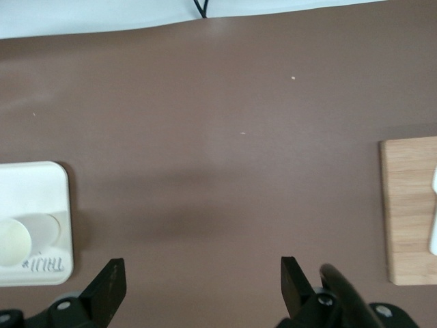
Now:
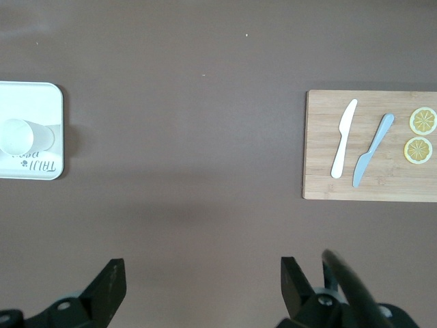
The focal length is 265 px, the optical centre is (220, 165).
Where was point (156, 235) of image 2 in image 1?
out of view
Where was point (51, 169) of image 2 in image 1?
[58, 268]
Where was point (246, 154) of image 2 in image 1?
[308, 229]
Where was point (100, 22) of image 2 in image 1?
[107, 81]
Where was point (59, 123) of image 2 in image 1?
[64, 209]
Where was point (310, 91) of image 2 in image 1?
[386, 141]
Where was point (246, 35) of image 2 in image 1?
[293, 78]
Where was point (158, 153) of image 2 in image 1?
[193, 238]
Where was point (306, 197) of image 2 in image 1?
[397, 282]
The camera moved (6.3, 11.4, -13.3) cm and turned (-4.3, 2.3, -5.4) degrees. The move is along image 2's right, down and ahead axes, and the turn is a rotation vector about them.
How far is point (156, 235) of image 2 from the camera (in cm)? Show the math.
Match in image 1: out of view, so can't triangulate
Depth by eye: about 61.7 cm
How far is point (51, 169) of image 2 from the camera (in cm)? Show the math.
Match in image 1: (58, 268)
Lens distortion: small
With the camera's turn undone = (58, 268) rotated by (4.3, -2.3, 5.4) degrees = (39, 232)
Shift in y = 232 - 169 = 63 px
Pixels from centre = 232 - 165 = 67 px
Depth = (focal length * move down - pixels from centre * move ahead) / shift = (265 * 11.4 - 67 * (-13.3)) / 63 = (3021 - (-891.1)) / 63 = 3912.1 / 63 = 62.1 cm
